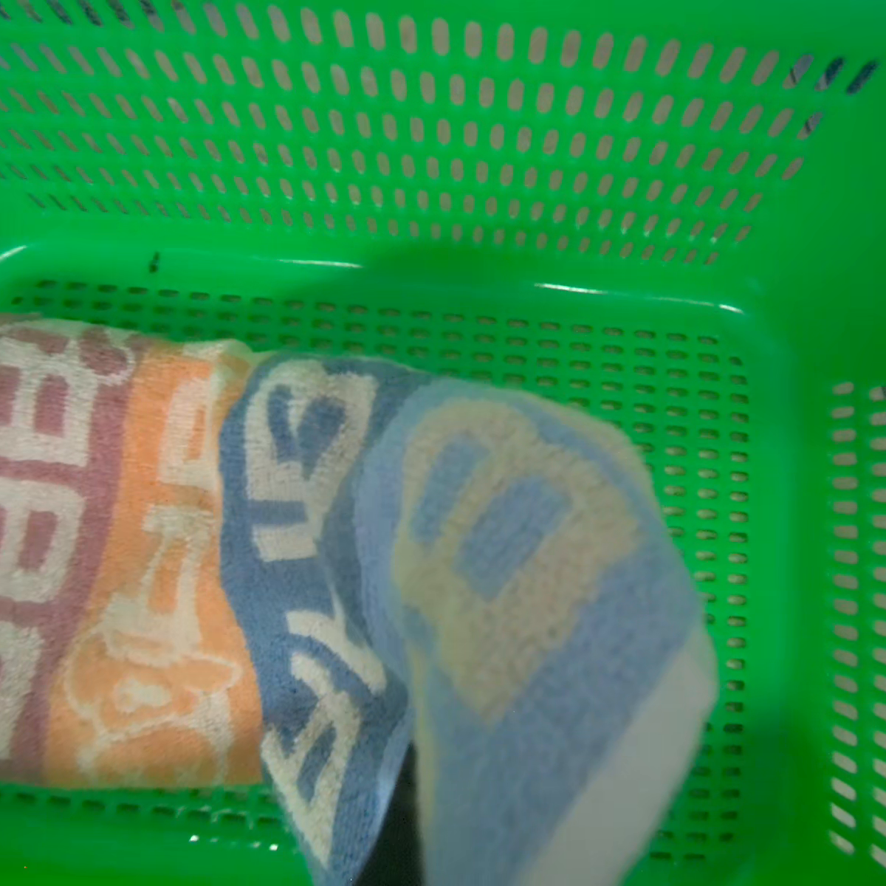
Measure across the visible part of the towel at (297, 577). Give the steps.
True size ≈ 12.4 cm
Edge pixels: (241, 783), (357, 359)
Size in the image = √((357 − 241)² + (783 − 359)²) = 440 px
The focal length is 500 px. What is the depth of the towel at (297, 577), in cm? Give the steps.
Distance from the camera = focal length × true size ÷ size in the image = 500 × 12.4 ÷ 440 = 14.1 cm
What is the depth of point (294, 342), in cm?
18.4
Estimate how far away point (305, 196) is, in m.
0.159
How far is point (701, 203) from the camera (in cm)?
14.9
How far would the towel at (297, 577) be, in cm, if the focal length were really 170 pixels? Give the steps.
Distance from the camera = focal length × true size ÷ size in the image = 170 × 12.4 ÷ 440 = 4.8 cm
